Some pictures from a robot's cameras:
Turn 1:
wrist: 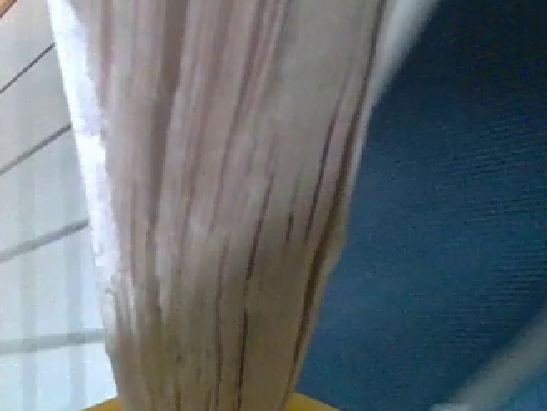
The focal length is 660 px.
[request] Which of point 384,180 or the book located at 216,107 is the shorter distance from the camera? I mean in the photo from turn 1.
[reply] The book located at 216,107.
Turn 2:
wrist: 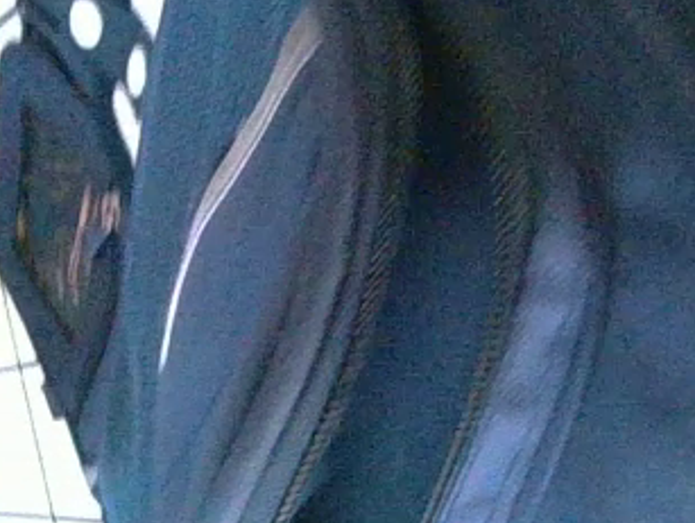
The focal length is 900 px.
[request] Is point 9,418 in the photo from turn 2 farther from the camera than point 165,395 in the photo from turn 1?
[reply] Yes.
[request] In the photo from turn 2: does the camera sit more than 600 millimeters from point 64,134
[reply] No.
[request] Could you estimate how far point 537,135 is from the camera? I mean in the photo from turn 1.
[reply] 235 millimeters.
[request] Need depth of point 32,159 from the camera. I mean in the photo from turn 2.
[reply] 386 millimeters.
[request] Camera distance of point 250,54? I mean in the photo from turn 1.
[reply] 56 millimeters.
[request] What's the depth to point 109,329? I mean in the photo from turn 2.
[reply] 340 millimeters.
